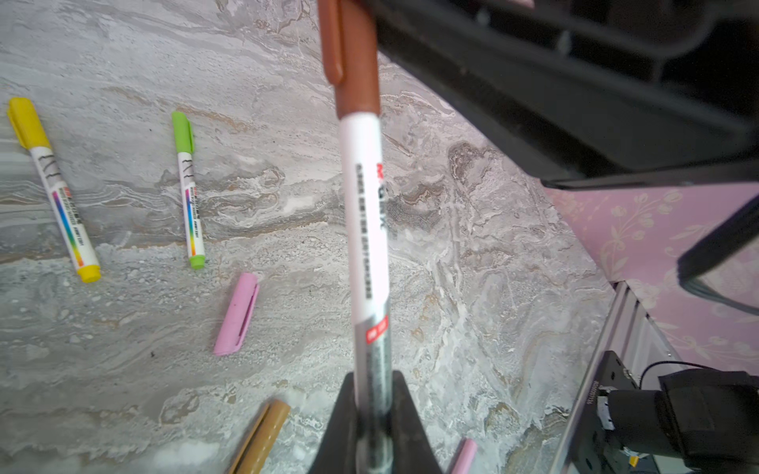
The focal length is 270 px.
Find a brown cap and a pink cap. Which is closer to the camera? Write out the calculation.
Brown cap: at (346, 22), depth ≈ 6.1 cm
Pink cap: at (233, 331), depth ≈ 19.6 cm
Compare the depths: 6.1 < 19.6
Closer: brown cap
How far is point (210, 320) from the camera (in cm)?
20.1
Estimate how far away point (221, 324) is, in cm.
20.3
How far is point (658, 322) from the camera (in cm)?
53.9
